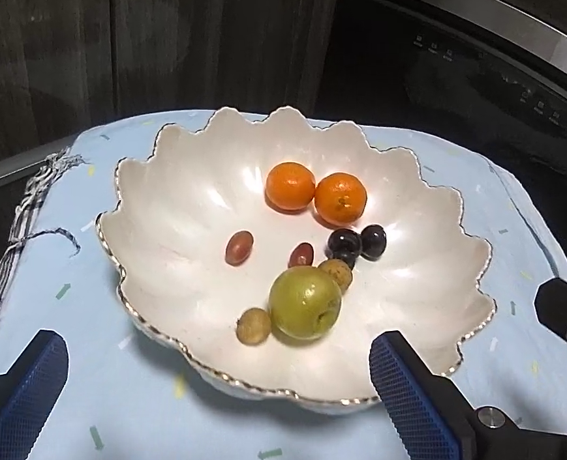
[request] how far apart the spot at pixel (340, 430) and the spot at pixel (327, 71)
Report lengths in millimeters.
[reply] approx. 654 millimeters
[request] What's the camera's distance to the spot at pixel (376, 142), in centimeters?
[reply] approx. 50 centimeters
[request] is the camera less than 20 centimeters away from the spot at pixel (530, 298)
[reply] no
